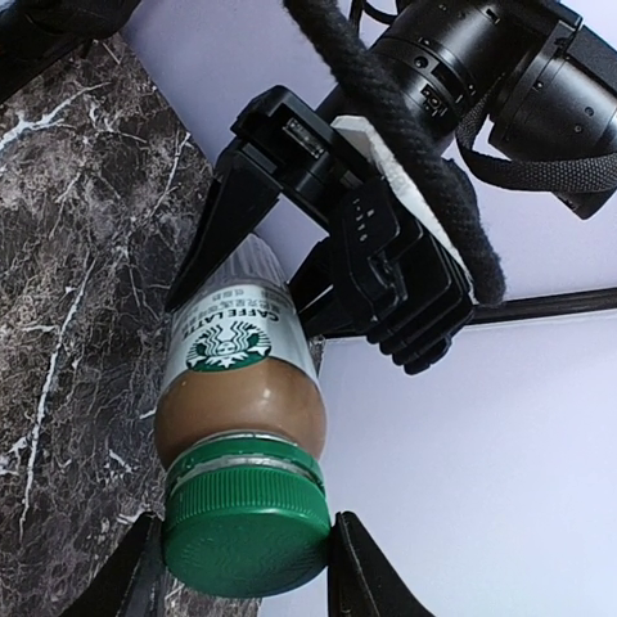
Scanning this photo from top to bottom, which of the green cap seen at (x=248, y=526) or the bottle seen at (x=239, y=411) do you reach last?
=> the green cap
If a horizontal line swept up the image from its bottom edge, which would it touch first, the bottle seen at (x=239, y=411) or the green cap seen at (x=248, y=526)?
=> the green cap
